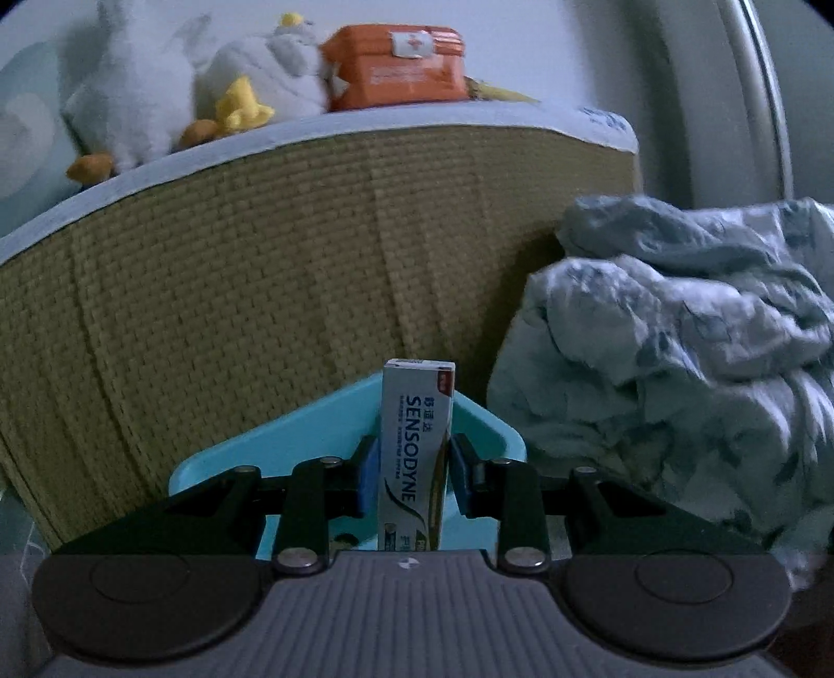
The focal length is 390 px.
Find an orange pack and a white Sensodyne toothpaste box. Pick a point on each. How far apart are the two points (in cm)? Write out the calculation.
Orange pack: at (401, 68), depth ~ 41.2 cm
White Sensodyne toothpaste box: at (416, 448), depth ~ 13.5 cm
Offset in the image plane ~ 40.0 cm
Depth offset = 41.2 - 13.5 = 27.7 cm
Total distance = sqrt(offset in the image plane**2 + depth offset**2) = sqrt(40.0**2 + 27.7**2) = 48.7 cm
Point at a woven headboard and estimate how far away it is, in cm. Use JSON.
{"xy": [260, 287], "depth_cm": 37.2}
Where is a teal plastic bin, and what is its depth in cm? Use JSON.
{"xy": [260, 453], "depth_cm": 32.8}
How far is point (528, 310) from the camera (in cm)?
39.9
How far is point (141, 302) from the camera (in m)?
0.312
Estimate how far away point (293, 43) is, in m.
0.356
